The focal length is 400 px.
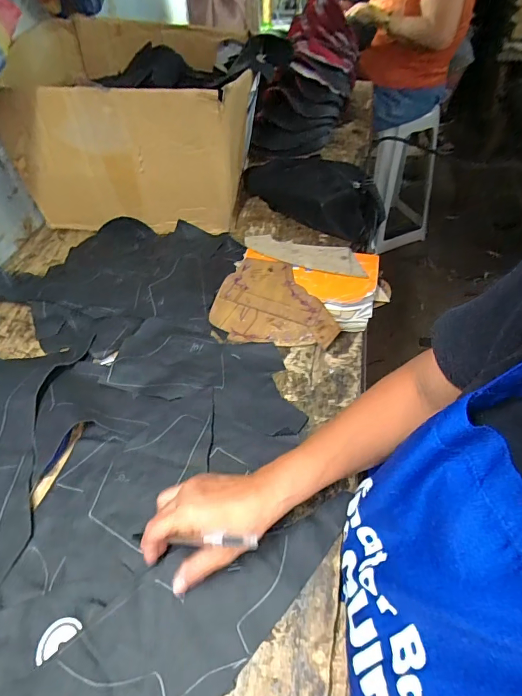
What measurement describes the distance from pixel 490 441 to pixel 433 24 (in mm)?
1458

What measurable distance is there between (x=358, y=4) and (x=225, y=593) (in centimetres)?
158.4

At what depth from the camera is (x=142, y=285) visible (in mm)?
633

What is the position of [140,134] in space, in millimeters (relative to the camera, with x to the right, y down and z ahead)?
(-179, -317, 593)

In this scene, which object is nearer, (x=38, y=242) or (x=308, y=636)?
(x=308, y=636)

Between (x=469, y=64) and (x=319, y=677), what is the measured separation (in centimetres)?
266.7

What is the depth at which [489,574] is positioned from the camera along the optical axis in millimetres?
220

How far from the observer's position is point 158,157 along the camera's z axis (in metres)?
0.601

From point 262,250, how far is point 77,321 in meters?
0.294

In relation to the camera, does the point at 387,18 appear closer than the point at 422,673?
No

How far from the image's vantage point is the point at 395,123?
4.763ft

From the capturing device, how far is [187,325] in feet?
1.896

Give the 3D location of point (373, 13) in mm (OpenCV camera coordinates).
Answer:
(349, -1032, 1231)

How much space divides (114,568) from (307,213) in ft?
2.034

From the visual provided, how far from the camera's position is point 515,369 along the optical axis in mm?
222

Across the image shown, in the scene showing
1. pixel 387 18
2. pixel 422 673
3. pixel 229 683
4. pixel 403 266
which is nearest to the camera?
pixel 422 673

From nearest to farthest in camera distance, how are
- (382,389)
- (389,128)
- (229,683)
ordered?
1. (229,683)
2. (382,389)
3. (389,128)

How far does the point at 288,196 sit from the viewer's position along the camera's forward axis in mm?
757

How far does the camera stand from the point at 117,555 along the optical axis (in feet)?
1.258

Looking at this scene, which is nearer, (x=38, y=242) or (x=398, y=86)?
(x=38, y=242)

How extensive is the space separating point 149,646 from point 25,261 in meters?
0.627

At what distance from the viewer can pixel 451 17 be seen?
1.207m

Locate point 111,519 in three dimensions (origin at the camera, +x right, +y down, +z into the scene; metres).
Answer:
(-0.153, 0.175, 0.407)
